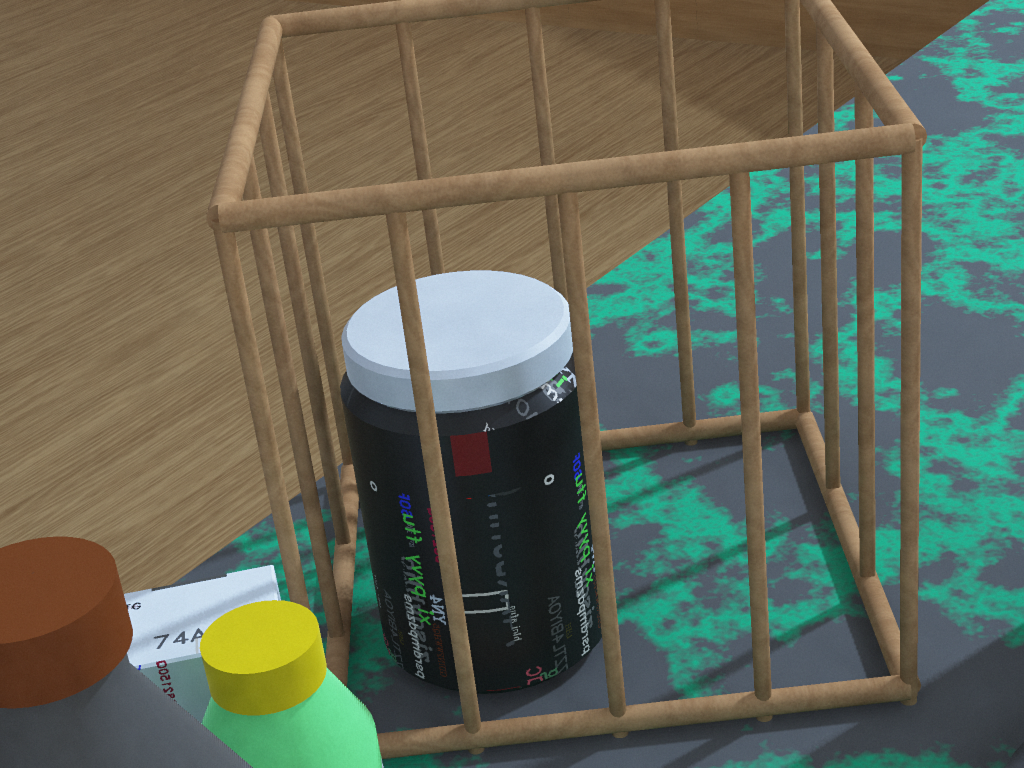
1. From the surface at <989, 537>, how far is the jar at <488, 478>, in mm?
208
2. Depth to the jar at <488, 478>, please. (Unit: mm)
534
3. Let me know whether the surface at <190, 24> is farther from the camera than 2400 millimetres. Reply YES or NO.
YES
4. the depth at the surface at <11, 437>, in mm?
2679
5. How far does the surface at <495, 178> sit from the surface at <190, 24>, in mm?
4313
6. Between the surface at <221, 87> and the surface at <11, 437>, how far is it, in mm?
1621
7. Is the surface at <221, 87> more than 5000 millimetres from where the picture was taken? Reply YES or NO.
NO
